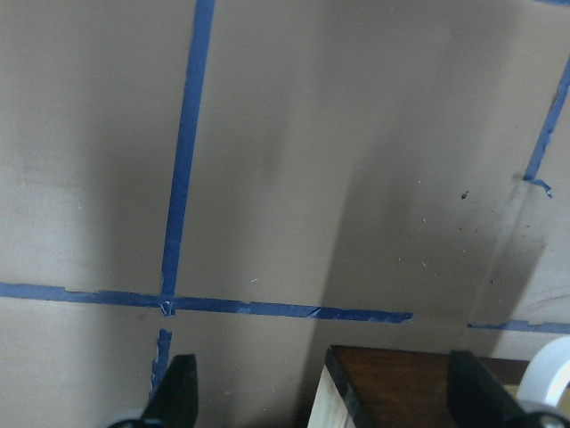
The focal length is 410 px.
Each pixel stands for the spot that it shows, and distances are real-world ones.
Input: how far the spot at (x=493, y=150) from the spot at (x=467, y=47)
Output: Approximately 7.3 centimeters
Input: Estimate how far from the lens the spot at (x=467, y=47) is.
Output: Approximately 26.3 centimeters
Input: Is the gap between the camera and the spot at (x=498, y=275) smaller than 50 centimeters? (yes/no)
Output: Yes
